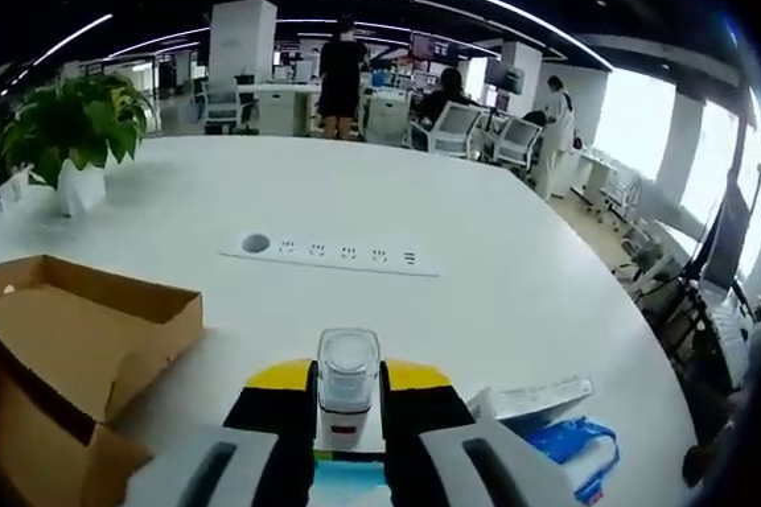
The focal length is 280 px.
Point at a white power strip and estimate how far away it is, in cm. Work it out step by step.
Position in the image: (348, 256)
Opposite edges: (233, 244), (435, 263)
Span in pixels = √((435 − 233)² + (263 − 244)²) = 203 px
Physical span ≈ 27.9 cm
Distance = focal length × physical span / span in pixels = 280 × 27.9 / 203 = 38.5 cm
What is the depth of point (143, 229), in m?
0.368
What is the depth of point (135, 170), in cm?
57.0
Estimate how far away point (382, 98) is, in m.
2.568
